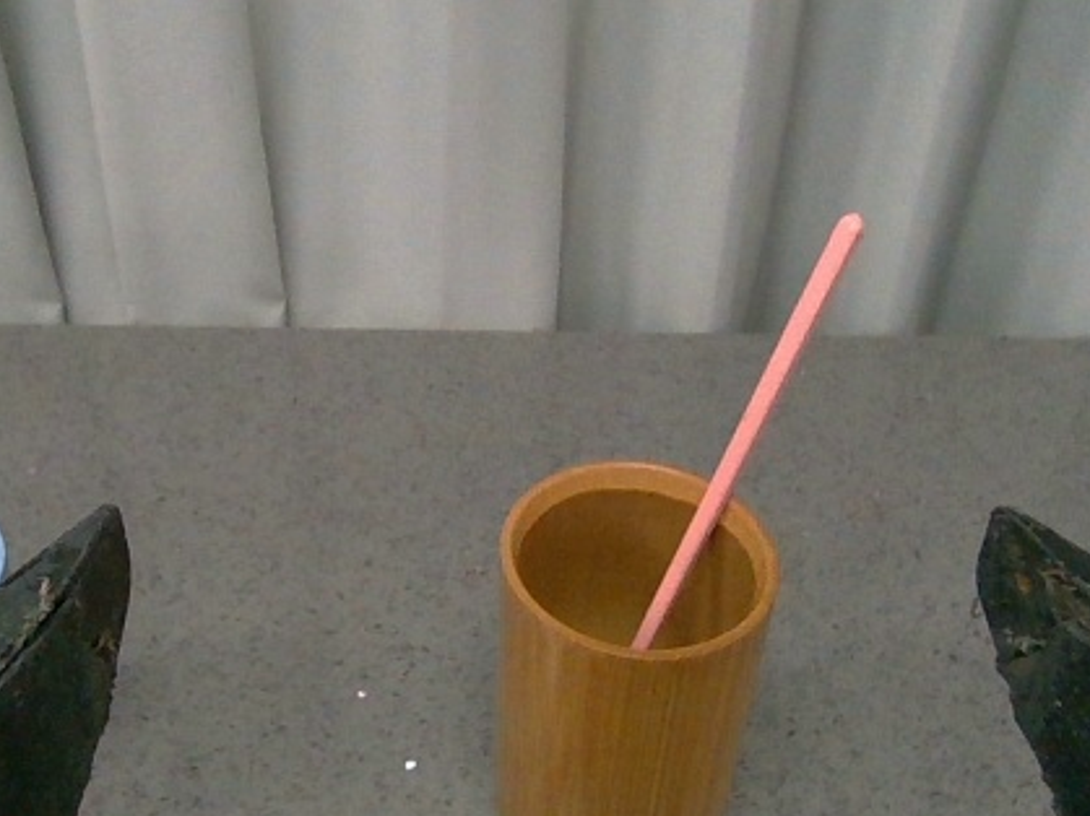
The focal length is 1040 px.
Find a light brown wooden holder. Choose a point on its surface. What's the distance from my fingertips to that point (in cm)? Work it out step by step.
Where the fingertips would meet: at (529, 533), depth ≈ 10.0 cm
Light brown wooden holder: at (617, 736), depth ≈ 29.5 cm
Forward = object depth - fingertip depth = 29.5 - 10.0 = 19.5 cm
Right of the fingertips ≈ 4.1 cm
Down from the fingertips ≈ 10.2 cm
Straight-line distance = √(forward² + right² + down²) = √(19.5² + 4.1² + 10.2²) = 22.4 cm
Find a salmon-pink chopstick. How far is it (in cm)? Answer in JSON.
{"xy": [849, 229], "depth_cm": 30.2}
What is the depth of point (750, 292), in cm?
69.3
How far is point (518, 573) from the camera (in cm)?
32.0
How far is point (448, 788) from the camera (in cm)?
38.5
